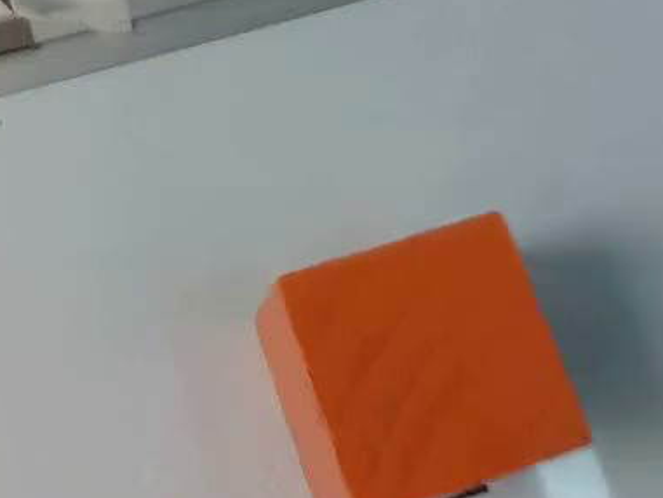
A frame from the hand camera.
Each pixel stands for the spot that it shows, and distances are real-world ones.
Measure the straight-line distance from pixel x=211, y=437 to pixel x=660, y=79.
~15.2 centimeters
Measure the straight-line distance from pixel x=30, y=260 to pixel x=242, y=364.
~5.7 centimeters
Measure the straight-line distance from pixel x=573, y=150 to pixel x=209, y=262.
~10.0 centimeters
Estimate depth: pixel x=573, y=150.
Depth: 28.4 centimeters.
camera to pixel x=326, y=223 distance pls
Around 26.8 centimeters.
Does pixel x=242, y=364 lie beyond 60 centimeters of the camera?
nope
What depth would a depth sensor at the camera report for pixel x=211, y=437?
I'd say 25.1 centimeters.
